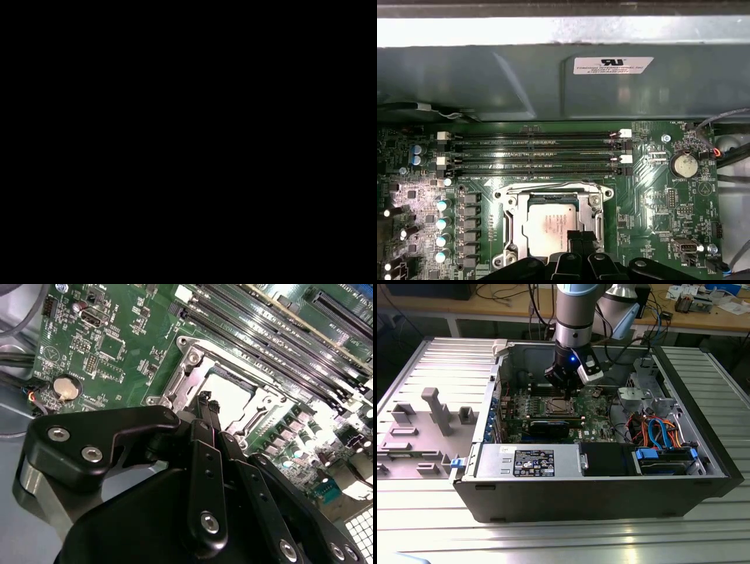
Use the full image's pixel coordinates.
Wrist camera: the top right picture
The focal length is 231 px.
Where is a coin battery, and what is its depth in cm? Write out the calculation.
Position in the image: (684, 165)
Edges: (674, 155), (694, 175)
Span in the image = sqrt((694 - 674)**2 + (175 - 155)**2) = 28 px
True span ~ 2.3 cm
Distance from the camera = focal length * true span / span in the image = 231 * 2.3 / 28 = 19.0 cm
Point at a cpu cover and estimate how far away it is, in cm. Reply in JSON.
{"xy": [552, 224], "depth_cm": 18.7}
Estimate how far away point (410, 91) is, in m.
0.132
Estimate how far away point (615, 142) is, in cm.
19.4
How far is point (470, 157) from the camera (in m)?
0.197
